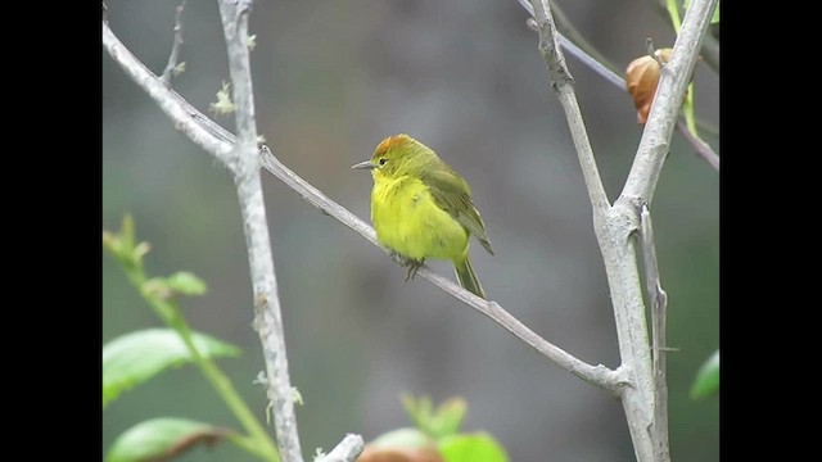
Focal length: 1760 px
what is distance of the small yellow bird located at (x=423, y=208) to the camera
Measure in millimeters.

roughly 954mm

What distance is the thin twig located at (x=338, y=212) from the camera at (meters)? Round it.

roughly 0.81m

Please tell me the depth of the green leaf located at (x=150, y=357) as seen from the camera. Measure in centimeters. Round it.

roughly 76cm

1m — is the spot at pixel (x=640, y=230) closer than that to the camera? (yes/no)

yes

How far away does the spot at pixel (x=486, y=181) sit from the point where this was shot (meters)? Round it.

roughly 1.10m

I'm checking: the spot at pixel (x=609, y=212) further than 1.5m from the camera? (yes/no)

no

